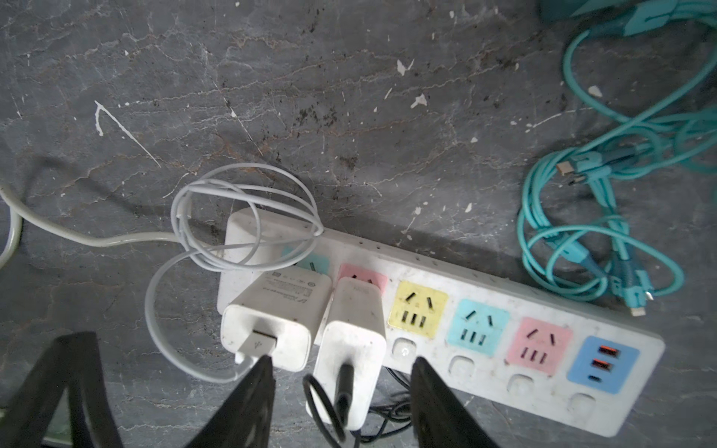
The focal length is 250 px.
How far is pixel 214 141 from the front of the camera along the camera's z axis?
0.20 m

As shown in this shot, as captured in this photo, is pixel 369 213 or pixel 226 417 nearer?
pixel 226 417

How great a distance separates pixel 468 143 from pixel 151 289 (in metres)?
0.25

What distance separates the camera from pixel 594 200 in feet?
0.58

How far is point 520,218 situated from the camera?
0.18 metres

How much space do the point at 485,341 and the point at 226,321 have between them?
0.545 ft

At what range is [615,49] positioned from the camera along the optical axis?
0.519 ft

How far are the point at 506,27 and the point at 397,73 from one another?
7.2cm

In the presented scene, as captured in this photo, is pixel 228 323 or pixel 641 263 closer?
pixel 228 323

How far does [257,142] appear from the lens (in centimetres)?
19.4

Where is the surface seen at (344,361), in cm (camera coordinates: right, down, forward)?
(0.1, 6.4, 12.4)

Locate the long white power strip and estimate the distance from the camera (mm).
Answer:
(549, 400), 175 mm

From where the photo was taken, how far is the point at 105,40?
19.3 cm

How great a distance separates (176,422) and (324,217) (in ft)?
0.84

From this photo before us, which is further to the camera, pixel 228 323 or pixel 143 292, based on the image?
pixel 143 292

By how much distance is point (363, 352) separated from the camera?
12.2 centimetres

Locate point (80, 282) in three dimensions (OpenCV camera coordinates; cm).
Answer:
(-25.1, 5.3, 23.9)

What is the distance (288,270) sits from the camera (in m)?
0.17
